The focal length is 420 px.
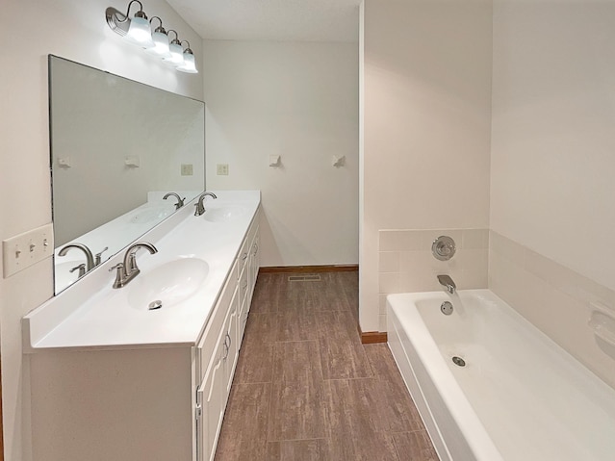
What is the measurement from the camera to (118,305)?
5.69ft

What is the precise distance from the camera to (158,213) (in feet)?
9.42

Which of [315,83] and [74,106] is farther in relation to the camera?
[315,83]

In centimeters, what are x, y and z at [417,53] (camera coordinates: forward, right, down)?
(283, 74, -119)

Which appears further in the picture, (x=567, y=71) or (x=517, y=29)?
(x=517, y=29)

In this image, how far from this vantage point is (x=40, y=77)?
1459 millimetres

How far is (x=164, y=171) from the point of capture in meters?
3.13

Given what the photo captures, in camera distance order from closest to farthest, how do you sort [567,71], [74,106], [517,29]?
[74,106], [567,71], [517,29]

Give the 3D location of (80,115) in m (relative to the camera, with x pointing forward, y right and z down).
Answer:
(1.79, -0.97, -0.49)

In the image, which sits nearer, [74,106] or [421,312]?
[74,106]

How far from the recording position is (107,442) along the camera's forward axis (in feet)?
4.72

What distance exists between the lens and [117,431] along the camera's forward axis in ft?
4.73

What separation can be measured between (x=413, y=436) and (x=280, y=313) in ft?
5.68

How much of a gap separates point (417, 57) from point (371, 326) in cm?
190

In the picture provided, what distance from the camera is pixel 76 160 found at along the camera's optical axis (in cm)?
177

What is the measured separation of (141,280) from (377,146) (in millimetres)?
1736

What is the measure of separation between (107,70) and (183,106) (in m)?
1.55

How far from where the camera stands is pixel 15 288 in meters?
1.35

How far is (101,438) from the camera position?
4.72 ft

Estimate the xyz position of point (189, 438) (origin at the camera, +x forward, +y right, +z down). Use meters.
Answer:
(1.46, -0.41, 0.73)

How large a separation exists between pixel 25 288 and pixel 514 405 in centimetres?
227

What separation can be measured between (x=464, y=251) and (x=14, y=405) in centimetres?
267

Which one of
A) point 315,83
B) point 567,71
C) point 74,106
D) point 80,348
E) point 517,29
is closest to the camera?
point 80,348
